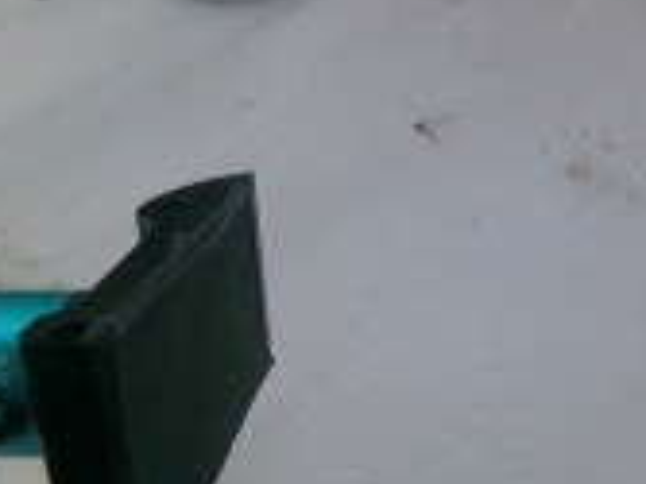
camera-to-point at <547, 423> distance: 18.9 cm
the point at <593, 211> range from camera: 23.4 cm
camera distance difference the point at <307, 118> vs the point at <396, 354>: 6.2 cm
viewer distance to the point at <203, 253>: 9.0 cm
the point at <326, 160> depth value: 25.5 cm
distance from the point at <203, 253> to the point at <547, 423>: 12.5 cm
the point at <601, 63> observed depth: 28.1 cm
